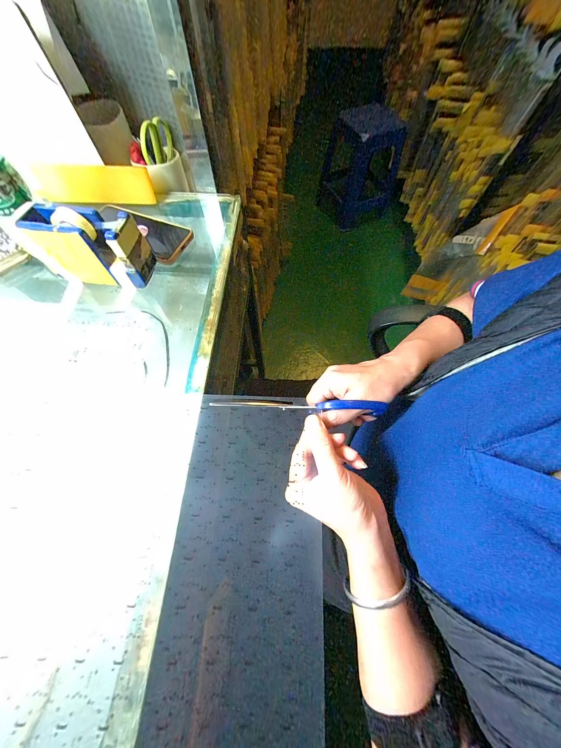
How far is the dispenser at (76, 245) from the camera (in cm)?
31.2
